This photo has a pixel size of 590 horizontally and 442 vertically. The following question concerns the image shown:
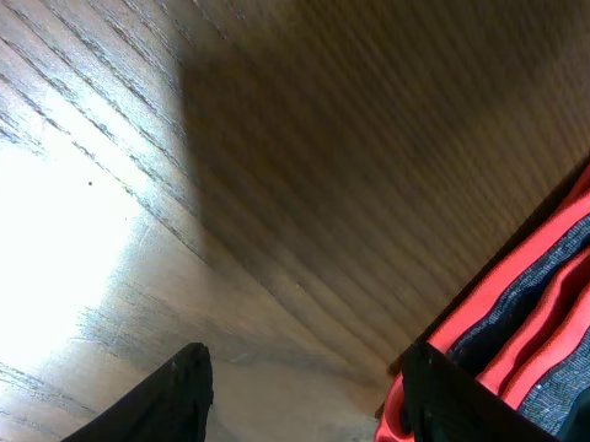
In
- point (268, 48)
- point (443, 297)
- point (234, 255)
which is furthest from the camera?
point (443, 297)

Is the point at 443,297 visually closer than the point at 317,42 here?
No

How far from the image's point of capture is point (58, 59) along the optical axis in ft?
0.313

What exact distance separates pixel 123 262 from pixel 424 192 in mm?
97

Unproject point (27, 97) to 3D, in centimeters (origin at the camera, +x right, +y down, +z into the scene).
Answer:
(-6.4, -3.0, 9.8)

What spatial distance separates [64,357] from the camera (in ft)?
0.437

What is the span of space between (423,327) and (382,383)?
0.032 m

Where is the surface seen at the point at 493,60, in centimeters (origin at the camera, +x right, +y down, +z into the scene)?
(5.9, -4.7, 11.5)

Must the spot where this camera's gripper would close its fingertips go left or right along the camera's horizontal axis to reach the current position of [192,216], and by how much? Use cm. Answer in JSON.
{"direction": "left", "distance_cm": 3.3}

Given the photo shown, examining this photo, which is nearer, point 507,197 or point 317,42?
point 317,42

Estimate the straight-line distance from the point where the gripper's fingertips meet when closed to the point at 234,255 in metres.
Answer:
0.046

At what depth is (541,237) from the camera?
139 mm

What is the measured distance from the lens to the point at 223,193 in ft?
0.387

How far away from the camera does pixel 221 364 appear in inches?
5.80

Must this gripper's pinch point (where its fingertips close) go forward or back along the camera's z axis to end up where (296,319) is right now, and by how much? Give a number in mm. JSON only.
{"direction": "forward", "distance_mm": 49}

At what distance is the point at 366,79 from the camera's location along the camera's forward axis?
0.111 m

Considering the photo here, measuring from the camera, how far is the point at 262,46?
0.336 ft

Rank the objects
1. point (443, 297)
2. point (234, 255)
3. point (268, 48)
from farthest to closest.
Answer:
point (443, 297) > point (234, 255) > point (268, 48)

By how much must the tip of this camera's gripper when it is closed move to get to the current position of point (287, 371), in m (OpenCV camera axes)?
(-0.006, 0.025, 0.060)

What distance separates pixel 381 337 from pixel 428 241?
44mm

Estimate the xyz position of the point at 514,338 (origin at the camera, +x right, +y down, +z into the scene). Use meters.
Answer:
(0.080, 0.043, 0.142)

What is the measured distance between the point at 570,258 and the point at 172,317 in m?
0.142

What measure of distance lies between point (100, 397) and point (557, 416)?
6.79 inches

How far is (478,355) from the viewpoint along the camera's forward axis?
15.4 cm

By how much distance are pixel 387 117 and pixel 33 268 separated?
0.112 meters

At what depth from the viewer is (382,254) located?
0.456ft
